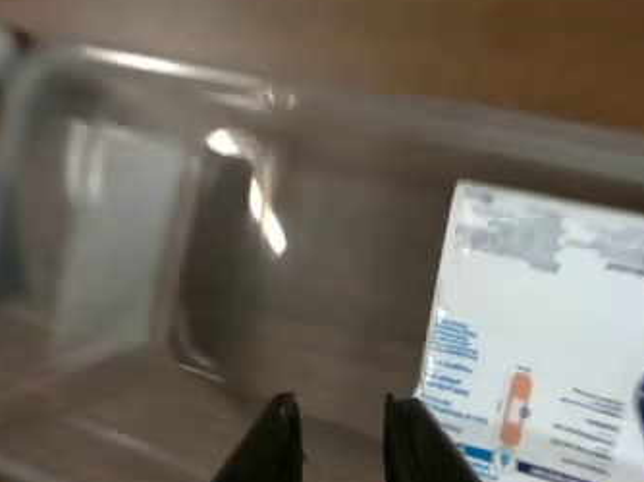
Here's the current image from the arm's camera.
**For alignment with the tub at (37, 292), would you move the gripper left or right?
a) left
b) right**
a)

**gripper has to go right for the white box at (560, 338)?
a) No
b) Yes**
b)

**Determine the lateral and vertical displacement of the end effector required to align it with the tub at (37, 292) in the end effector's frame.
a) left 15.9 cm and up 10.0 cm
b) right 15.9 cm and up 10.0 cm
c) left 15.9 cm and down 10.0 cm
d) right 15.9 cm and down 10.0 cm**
c)

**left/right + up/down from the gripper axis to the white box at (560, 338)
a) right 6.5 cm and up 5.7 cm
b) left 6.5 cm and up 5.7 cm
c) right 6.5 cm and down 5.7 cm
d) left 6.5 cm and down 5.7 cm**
c)

